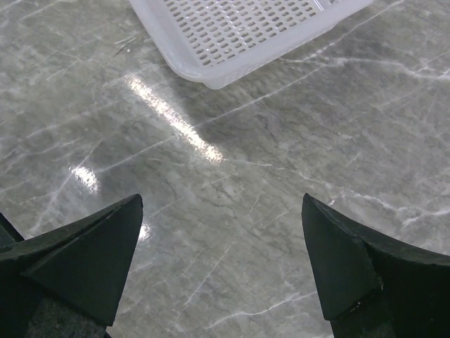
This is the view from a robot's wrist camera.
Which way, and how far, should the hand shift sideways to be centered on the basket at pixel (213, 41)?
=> left 0.8 in
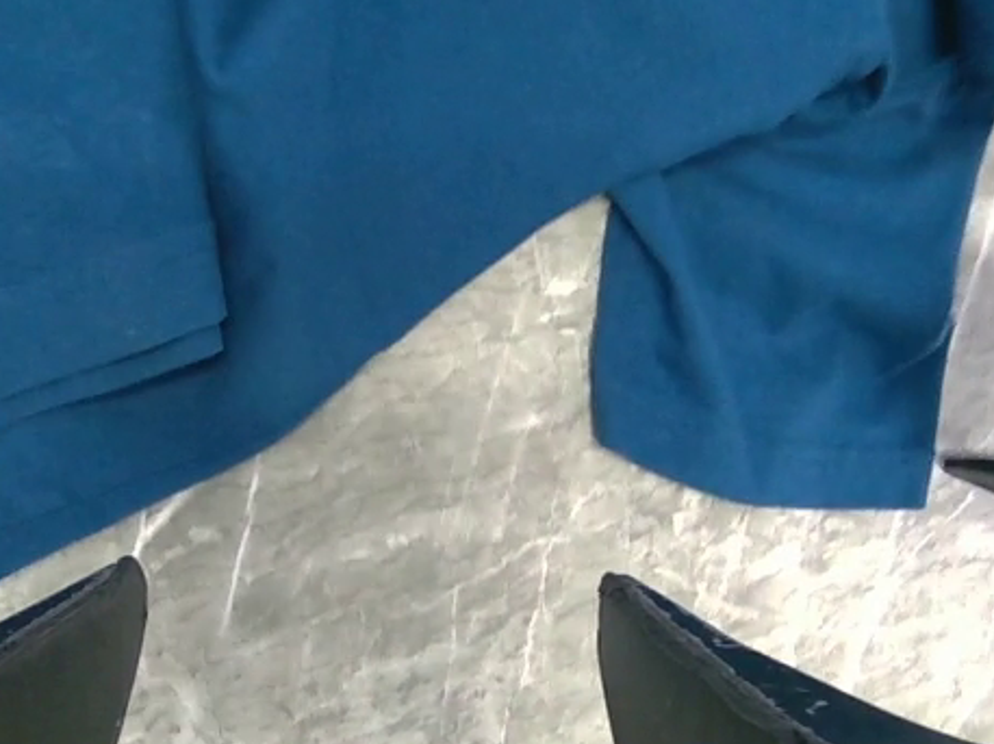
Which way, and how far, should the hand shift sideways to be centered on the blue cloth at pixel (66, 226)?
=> left 3.3 in
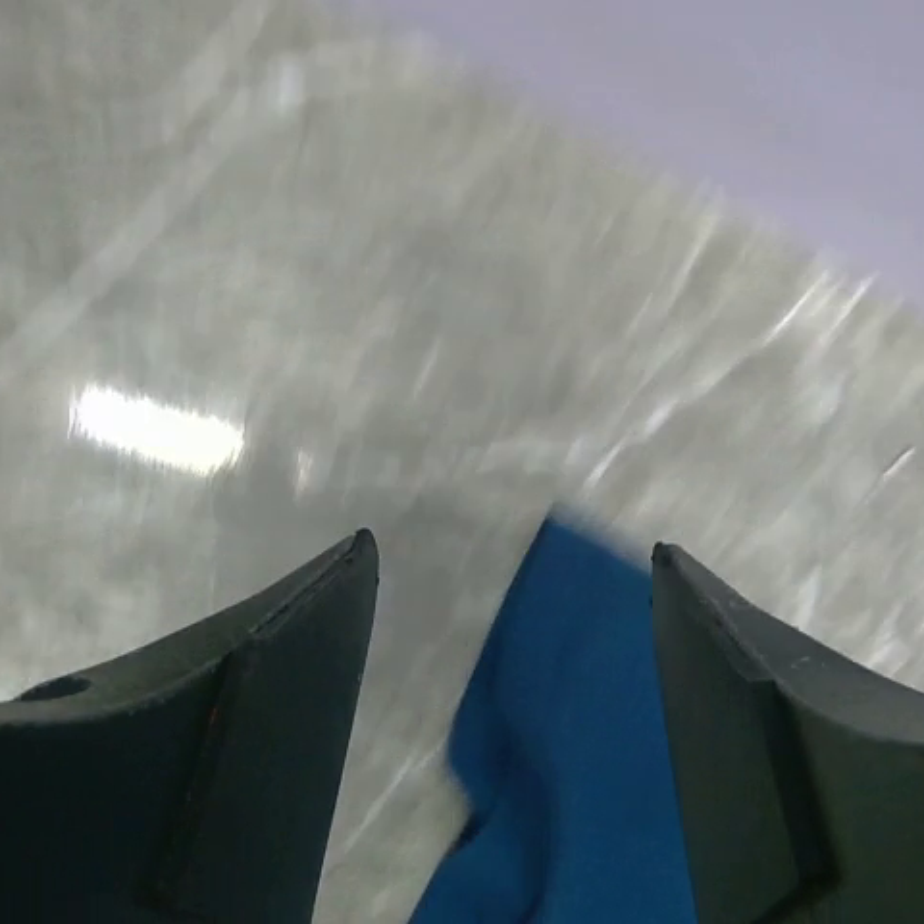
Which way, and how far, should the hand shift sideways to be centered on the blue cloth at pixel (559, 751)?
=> right 0.5 in
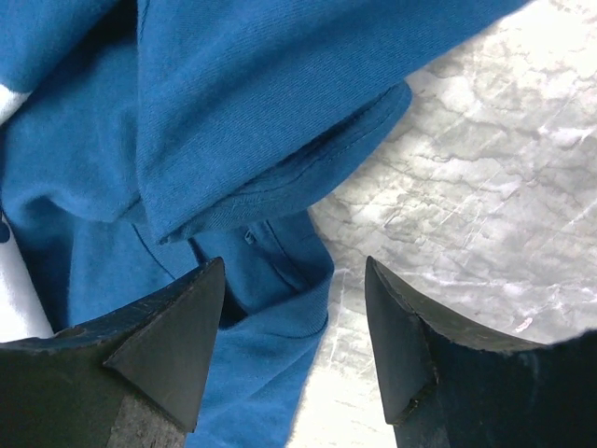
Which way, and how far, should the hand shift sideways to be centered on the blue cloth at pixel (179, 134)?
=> left 1.3 in
